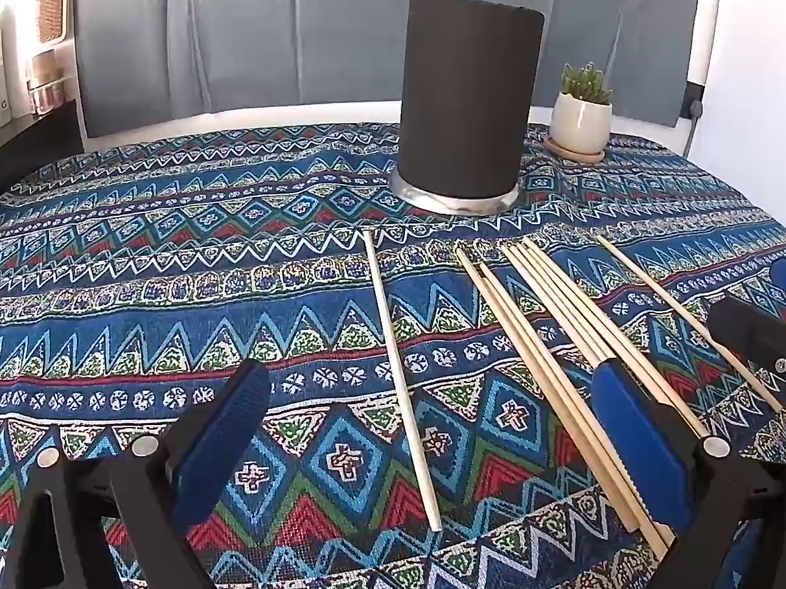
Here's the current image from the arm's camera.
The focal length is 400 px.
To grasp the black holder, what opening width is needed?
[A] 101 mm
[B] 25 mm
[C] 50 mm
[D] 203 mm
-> A
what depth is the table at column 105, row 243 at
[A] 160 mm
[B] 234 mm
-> B
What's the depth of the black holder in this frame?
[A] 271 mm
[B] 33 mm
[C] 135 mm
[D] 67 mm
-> A
